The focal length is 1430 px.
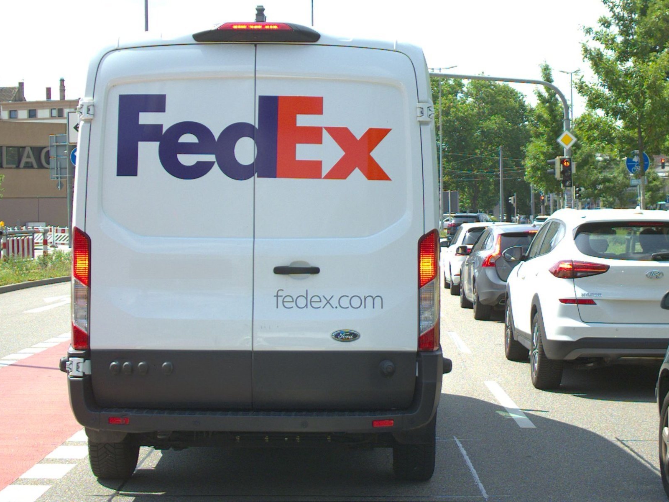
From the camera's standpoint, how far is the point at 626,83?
2619 cm

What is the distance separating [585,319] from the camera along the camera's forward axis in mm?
12325

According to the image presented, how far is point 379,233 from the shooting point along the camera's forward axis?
732 cm

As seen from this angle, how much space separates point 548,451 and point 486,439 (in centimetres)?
66

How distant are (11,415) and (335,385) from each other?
15.3 feet

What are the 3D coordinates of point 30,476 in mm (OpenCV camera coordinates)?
(-1825, 1343, 8632)

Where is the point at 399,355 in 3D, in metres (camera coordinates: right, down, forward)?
(0.33, 0.53, 7.28)

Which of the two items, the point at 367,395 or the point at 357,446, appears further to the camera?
the point at 357,446

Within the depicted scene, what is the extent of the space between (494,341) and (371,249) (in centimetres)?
1097

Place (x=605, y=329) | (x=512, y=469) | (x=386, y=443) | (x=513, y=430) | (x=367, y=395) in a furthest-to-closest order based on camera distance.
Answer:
(x=605, y=329)
(x=513, y=430)
(x=512, y=469)
(x=386, y=443)
(x=367, y=395)

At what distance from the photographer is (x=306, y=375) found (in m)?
7.24

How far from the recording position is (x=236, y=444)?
8.31 metres

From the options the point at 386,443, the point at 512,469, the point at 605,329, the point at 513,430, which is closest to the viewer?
the point at 386,443

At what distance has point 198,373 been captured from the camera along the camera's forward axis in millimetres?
7309

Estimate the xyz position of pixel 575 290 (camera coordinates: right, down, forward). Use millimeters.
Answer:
(2083, 339, 12380)

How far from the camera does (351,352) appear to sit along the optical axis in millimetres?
7242

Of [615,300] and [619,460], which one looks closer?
[619,460]

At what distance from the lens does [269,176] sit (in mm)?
7314

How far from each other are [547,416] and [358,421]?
4291mm

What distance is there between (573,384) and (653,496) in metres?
5.03

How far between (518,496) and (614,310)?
14.8 feet

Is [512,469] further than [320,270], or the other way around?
[512,469]

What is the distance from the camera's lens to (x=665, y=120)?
1020 inches
